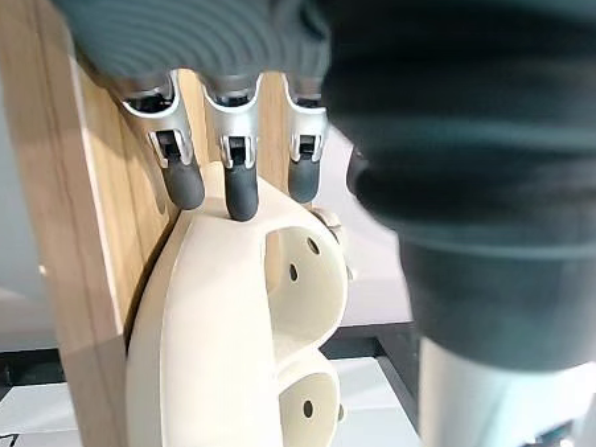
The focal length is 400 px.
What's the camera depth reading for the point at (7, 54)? ~7.5 cm
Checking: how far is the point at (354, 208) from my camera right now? ~33.6 cm
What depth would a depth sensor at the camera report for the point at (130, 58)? ~7.5 cm
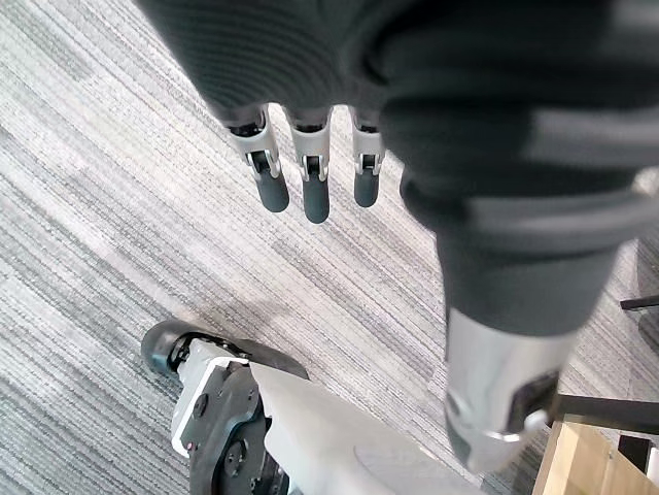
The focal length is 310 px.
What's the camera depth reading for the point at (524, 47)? ~3.6 cm
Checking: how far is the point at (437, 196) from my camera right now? ~4.8 cm
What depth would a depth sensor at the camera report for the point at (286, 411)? ~10.5 cm
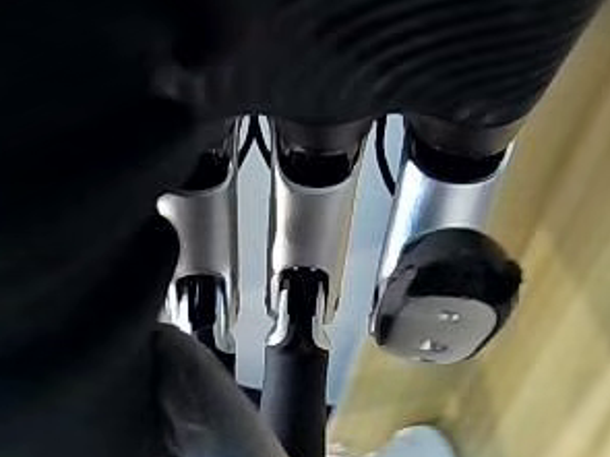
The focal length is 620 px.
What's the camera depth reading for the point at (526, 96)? ~8.8 cm
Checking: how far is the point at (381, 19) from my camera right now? ~6.7 cm
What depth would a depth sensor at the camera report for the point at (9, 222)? ~4.8 cm
